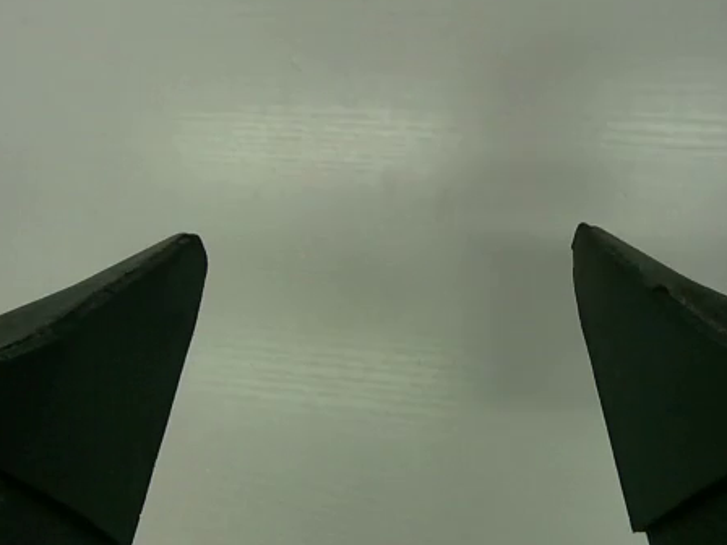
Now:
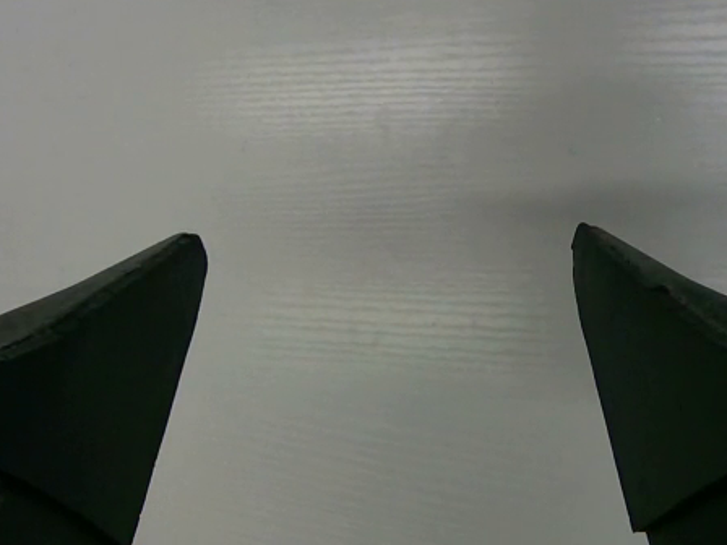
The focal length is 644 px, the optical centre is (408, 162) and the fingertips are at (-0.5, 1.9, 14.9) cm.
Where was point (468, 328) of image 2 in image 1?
[449, 368]
